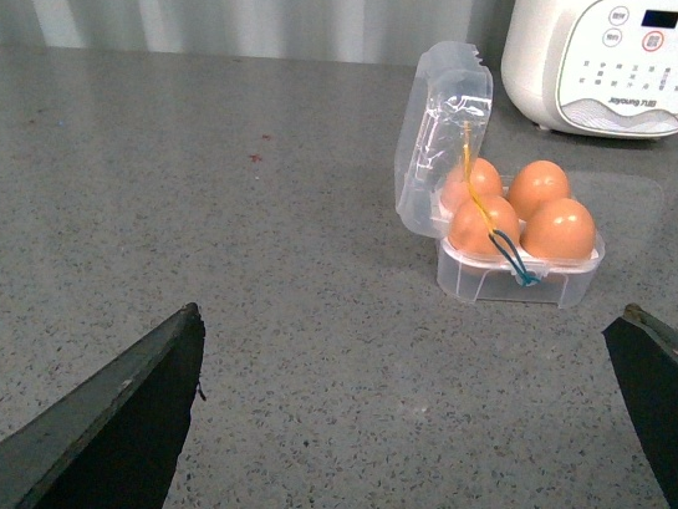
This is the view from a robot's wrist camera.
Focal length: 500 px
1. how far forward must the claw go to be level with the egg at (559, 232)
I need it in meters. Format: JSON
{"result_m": 0.170}
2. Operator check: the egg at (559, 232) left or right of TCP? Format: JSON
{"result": "right"}
